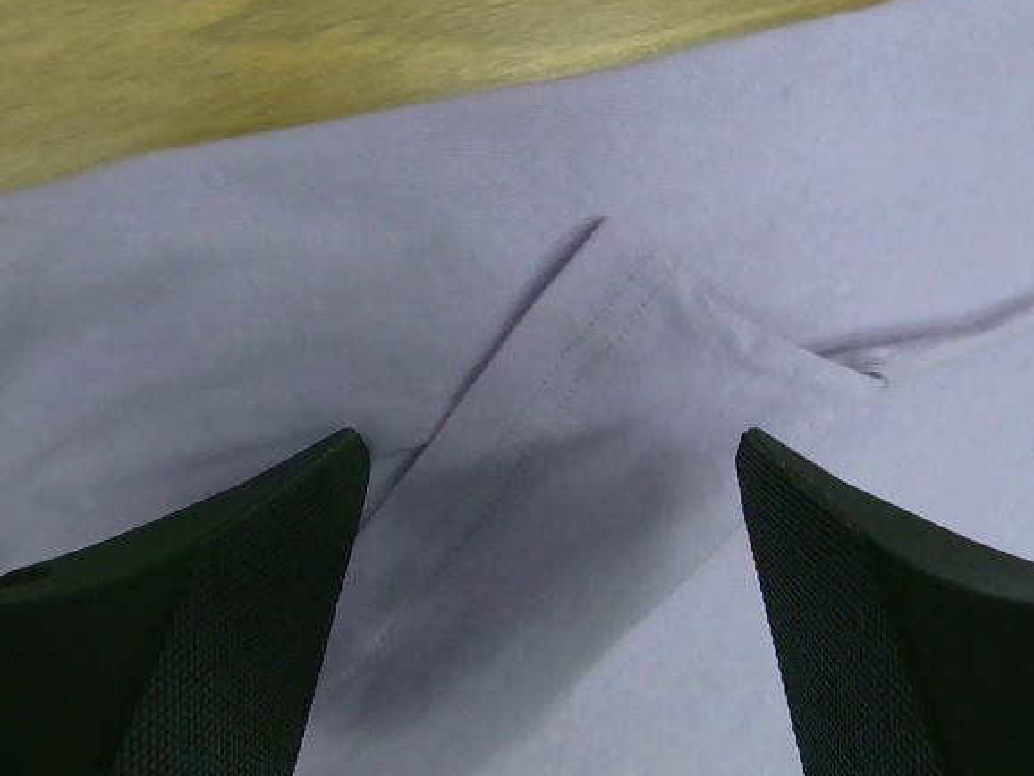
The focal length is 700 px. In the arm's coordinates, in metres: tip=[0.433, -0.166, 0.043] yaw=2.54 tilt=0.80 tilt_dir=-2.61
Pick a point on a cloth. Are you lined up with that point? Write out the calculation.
Cloth: pixel (891, 190)
Spot straight below the gripper: (513, 418)
Gap right in the image ~ 0.115 m
Gap up in the image ~ 0.056 m
Image right, in the arm's axes = (cos(yaw), sin(yaw)) = (cos(2.54), sin(2.54)) = (-0.824, 0.566)
Image up, in the arm's axes = (-sin(yaw), cos(yaw)) = (-0.566, -0.824)
Move = gap right * image right + gap up * image up = 0.115 * (-0.824, 0.566) + 0.056 * (-0.566, -0.824) = (-0.126, 0.019) m
Goal = tip + move = (0.433, -0.166) + (-0.126, 0.019) = (0.307, -0.147) m
Distance to move = sqrt((-0.126)**2 + 0.019**2) = 0.127 m
Lined up (within 0.02 m)? 0.127 >= 0.02, so no
